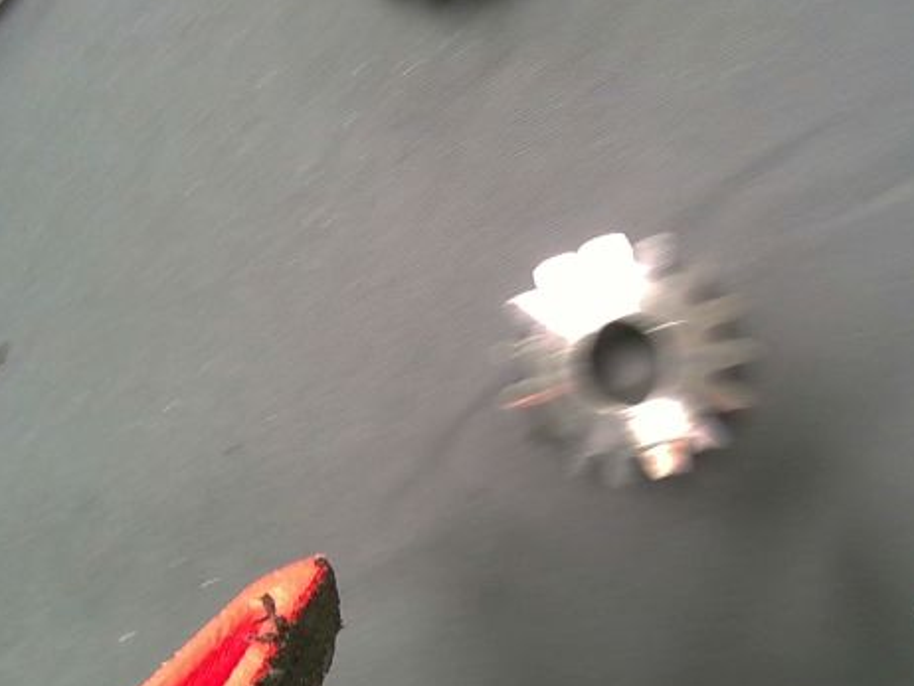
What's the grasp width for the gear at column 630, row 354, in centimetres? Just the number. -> 5.0
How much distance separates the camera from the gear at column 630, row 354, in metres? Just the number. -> 0.151
